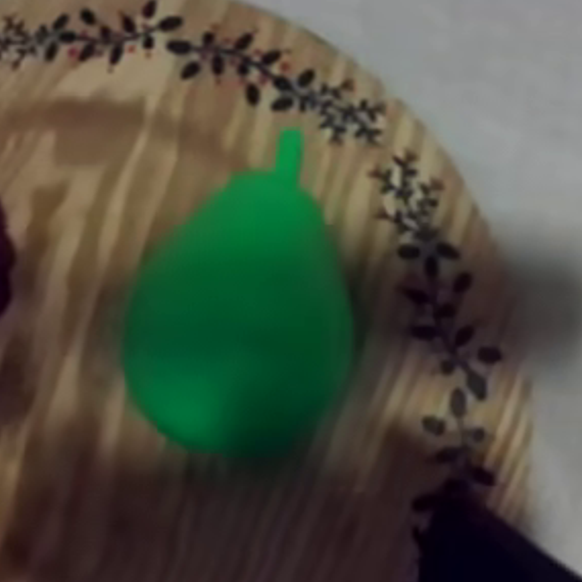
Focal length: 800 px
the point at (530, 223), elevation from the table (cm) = 0.0
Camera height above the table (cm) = 24.5
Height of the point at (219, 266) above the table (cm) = 5.9
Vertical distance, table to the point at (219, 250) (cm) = 5.7
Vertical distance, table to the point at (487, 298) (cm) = 1.6
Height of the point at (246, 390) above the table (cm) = 5.7
